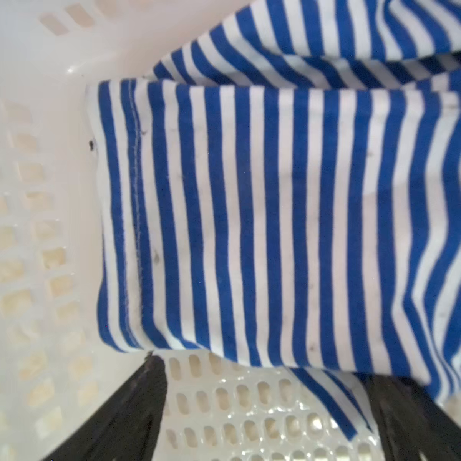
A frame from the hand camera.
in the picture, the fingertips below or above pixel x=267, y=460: above
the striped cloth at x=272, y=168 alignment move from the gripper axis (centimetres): right: 0.1 and up: 6.2
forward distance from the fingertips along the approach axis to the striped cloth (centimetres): 3.1
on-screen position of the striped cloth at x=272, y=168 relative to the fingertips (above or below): above
